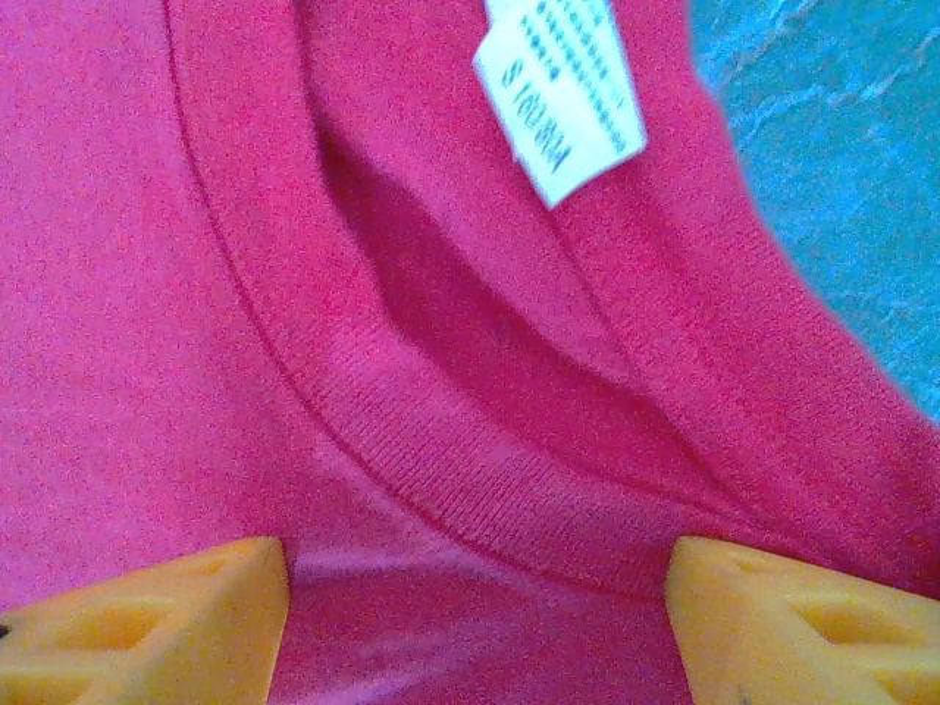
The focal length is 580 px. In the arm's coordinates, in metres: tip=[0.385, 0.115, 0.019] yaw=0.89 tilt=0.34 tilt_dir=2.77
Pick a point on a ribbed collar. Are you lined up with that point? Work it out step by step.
Ribbed collar: at (442, 456)
Going straight down, the gripper lands at: (478, 563)
Offset right in the image ≈ -0.005 m
Offset up in the image ≈ 0.020 m
Image right, in the arm's axes = (cos(yaw), sin(yaw)) = (cos(0.89), sin(0.89)) = (0.629, 0.777)
Image up, in the arm's axes = (-sin(yaw), cos(yaw)) = (-0.777, 0.629)
Move = offset right × image right + offset up × image up = -0.005 × (0.629, 0.777) + 0.020 × (-0.777, 0.629) = (-0.019, 0.009) m
New position = tip + move = (0.385, 0.115) + (-0.019, 0.009) = (0.366, 0.124) m
Length of the move = √((-0.019)² + 0.009²) = 0.021 m
Lined up (within 0.02 m)? 0.021 ≥ 0.02, so no
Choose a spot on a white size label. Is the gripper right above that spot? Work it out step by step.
White size label: at (558, 96)
Going straight down, the gripper lands at: (478, 563)
Offset right in the image ≈ 0.011 m
Offset up in the image ≈ 0.068 m
Image right, in the arm's axes = (cos(yaw), sin(yaw)) = (cos(0.89), sin(0.89)) = (0.629, 0.777)
Image up, in the arm's axes = (-sin(yaw), cos(yaw)) = (-0.777, 0.629)
Move = offset right × image right + offset up × image up = 0.011 × (0.629, 0.777) + 0.068 × (-0.777, 0.629) = (-0.046, 0.051) m
New position = tip + move = (0.385, 0.115) + (-0.046, 0.051) = (0.339, 0.166) m
Length of the move = √((-0.046)² + 0.051²) = 0.069 m
Lined up (within 0.02 m)? 0.069 ≥ 0.02, so no
